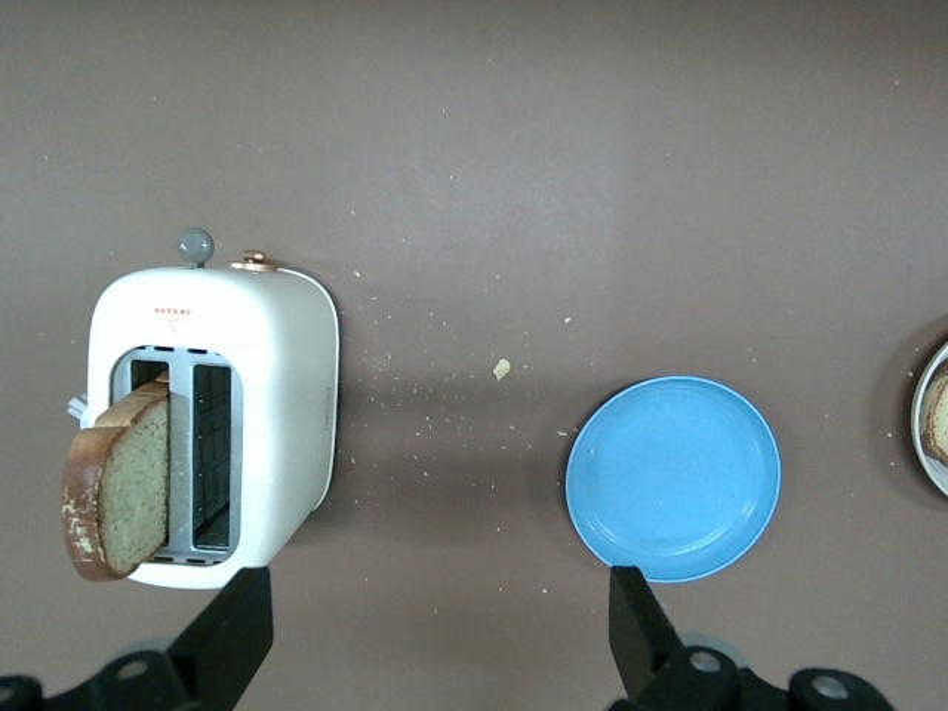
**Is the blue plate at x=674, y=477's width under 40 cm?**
Yes

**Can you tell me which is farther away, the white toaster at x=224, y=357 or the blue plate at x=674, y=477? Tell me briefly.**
I'd go with the blue plate.

